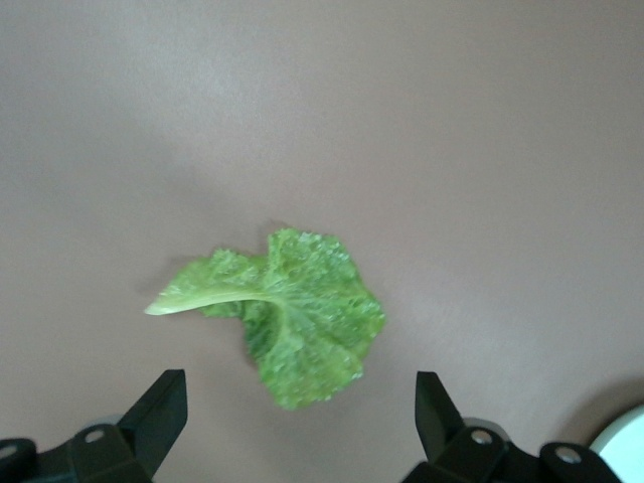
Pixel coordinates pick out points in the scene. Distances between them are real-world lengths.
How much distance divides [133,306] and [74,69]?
0.175 m

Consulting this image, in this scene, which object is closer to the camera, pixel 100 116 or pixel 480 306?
pixel 100 116

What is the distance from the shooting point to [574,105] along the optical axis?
32.3 centimetres

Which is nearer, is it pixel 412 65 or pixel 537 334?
pixel 412 65

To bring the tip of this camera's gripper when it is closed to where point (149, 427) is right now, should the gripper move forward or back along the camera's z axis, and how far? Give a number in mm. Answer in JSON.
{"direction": "back", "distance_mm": 44}

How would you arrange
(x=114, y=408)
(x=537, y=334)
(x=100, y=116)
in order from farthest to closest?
(x=537, y=334), (x=114, y=408), (x=100, y=116)

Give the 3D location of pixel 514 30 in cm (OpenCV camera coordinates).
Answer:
(15.2, -17.3, 31.1)

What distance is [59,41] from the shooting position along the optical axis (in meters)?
0.271

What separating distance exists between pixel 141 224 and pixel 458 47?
0.281 metres

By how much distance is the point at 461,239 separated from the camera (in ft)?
1.058

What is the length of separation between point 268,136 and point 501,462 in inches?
10.10

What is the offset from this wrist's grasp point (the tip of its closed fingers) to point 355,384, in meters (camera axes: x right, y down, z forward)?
(0.036, 0.054, 0.161)

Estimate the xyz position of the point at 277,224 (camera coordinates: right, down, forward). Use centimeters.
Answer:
(-3.7, -1.6, 30.4)

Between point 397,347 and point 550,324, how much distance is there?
139 mm

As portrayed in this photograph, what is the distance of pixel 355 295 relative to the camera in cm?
30.7

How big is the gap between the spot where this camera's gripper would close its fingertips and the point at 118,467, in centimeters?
8.6

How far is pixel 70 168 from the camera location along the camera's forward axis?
0.918ft

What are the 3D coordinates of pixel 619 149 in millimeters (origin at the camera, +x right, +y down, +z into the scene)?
(253, -83, 332)

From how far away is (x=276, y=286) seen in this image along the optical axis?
295mm

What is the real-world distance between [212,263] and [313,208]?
0.286 feet

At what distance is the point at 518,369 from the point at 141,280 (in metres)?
0.324

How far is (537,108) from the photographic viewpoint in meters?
0.320

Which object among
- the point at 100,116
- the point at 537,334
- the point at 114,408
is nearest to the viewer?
the point at 100,116

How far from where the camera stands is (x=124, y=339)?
0.297m

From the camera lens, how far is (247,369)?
0.312 metres

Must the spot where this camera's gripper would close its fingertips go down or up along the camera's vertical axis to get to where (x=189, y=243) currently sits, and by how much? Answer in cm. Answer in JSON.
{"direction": "up", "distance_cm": 6.4}

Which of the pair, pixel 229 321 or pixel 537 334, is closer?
pixel 229 321
